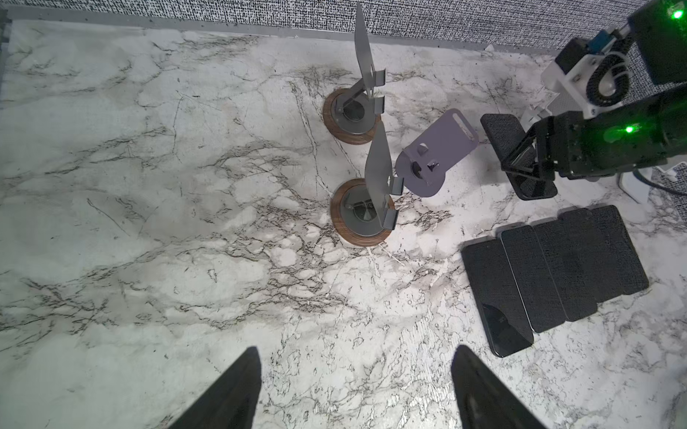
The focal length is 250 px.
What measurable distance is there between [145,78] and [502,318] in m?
0.579

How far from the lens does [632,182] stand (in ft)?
1.570

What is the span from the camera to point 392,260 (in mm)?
340

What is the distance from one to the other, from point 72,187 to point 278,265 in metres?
0.239

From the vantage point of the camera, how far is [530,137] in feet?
0.986

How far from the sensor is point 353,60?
17.00 inches

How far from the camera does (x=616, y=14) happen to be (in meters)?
0.544

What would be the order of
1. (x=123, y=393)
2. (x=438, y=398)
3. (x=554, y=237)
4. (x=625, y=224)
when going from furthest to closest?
(x=625, y=224)
(x=554, y=237)
(x=438, y=398)
(x=123, y=393)

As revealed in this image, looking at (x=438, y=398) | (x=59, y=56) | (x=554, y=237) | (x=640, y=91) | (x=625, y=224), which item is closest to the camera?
(x=438, y=398)

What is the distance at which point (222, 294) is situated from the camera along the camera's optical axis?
11.38 inches

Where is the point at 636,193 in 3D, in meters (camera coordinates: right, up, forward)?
(0.597, 0.041, 0.474)

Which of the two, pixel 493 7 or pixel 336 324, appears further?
pixel 493 7

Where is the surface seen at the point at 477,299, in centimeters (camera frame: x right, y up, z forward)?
(19.1, -11.4, 34.2)

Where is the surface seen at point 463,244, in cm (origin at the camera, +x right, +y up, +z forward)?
(18.4, -4.3, 36.9)

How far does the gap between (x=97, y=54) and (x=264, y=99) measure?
0.687 ft

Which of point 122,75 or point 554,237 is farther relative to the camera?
point 554,237

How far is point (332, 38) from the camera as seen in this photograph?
43.9 centimetres

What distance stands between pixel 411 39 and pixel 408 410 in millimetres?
568

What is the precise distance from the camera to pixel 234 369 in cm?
7.8

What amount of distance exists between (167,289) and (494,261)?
0.429m

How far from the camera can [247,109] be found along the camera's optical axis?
364 millimetres

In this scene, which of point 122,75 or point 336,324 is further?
point 122,75

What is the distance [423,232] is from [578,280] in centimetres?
27.4
